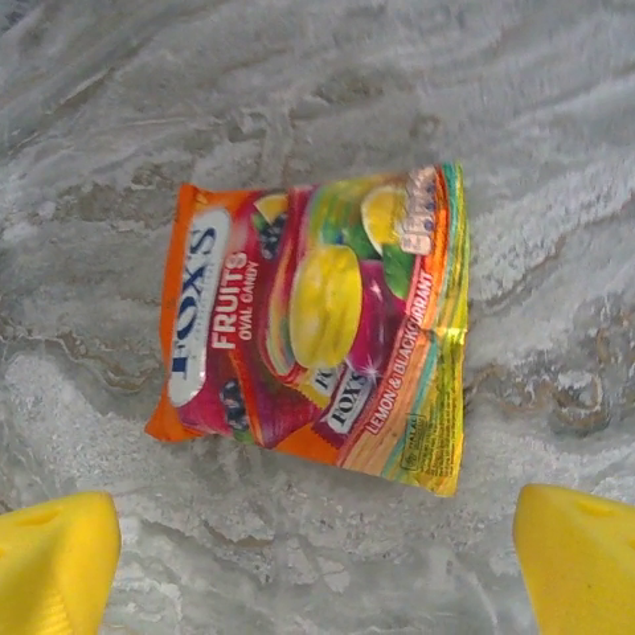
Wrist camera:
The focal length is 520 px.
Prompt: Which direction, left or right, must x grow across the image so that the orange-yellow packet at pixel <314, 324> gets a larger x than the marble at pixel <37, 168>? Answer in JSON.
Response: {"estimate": "right"}

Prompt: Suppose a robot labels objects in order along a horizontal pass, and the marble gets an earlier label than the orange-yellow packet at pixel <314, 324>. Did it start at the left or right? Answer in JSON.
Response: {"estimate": "left"}

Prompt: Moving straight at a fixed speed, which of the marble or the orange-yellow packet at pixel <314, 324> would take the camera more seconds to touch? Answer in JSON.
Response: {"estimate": "the marble"}

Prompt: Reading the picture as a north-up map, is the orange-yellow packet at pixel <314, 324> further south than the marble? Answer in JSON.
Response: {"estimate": "yes"}

